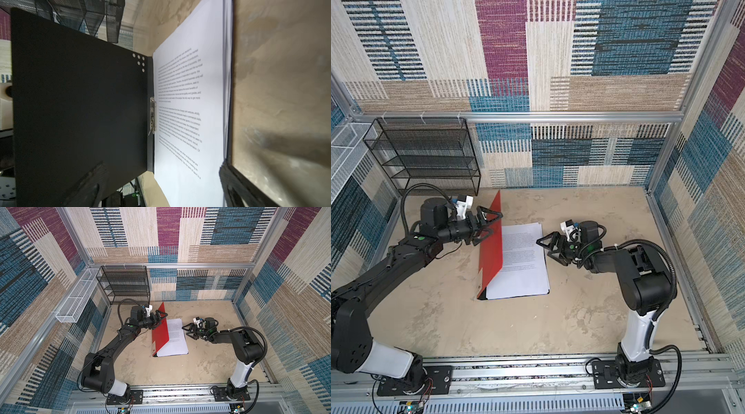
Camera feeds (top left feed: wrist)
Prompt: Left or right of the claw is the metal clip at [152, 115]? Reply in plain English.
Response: The metal clip at [152, 115] lies to the gripper's left.

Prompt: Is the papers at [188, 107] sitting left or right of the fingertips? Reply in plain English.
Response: To line up with the papers at [188, 107], the gripper must shift right.

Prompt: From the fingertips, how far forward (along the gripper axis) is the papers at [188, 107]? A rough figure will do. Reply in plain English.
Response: The axial distance from the jaws to the papers at [188, 107] is 91 mm.

